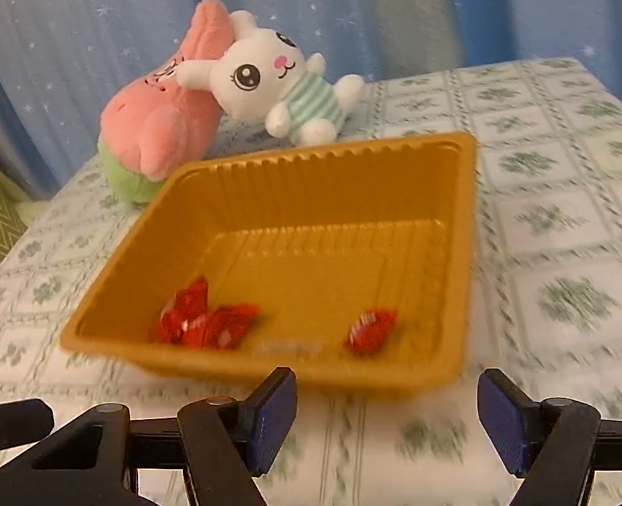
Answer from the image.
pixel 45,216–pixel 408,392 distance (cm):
61.2
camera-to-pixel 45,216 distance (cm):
66.7
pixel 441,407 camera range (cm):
26.6
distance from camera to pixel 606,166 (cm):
37.8
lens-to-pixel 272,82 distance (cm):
50.3
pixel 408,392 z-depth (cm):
27.9
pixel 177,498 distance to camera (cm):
26.5
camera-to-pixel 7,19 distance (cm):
101.8
